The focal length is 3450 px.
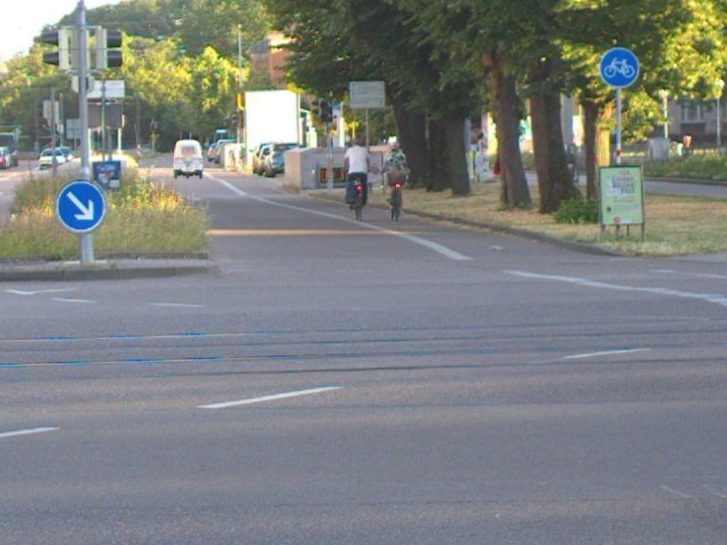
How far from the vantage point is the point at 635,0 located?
58.8 m

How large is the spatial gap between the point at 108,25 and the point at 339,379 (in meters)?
24.7

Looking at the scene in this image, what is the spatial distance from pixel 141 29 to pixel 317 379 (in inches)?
969

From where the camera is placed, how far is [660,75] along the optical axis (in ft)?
172

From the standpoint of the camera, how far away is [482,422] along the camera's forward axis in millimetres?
18922

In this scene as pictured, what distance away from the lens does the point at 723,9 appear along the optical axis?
189 ft

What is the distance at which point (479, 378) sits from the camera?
858 inches

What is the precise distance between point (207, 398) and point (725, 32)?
133ft

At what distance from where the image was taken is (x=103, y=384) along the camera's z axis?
2196cm

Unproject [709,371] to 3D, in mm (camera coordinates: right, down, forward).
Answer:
(2181, 622, 21983)

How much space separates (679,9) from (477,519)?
4394cm

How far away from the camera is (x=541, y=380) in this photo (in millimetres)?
21432

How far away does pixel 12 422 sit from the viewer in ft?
62.6

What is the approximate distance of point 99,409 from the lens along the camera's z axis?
779 inches

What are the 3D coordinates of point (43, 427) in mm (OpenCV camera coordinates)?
(-1755, 845, 18860)

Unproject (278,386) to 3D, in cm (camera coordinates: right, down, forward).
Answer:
(-53, 70, 2146)

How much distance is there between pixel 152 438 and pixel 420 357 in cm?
603
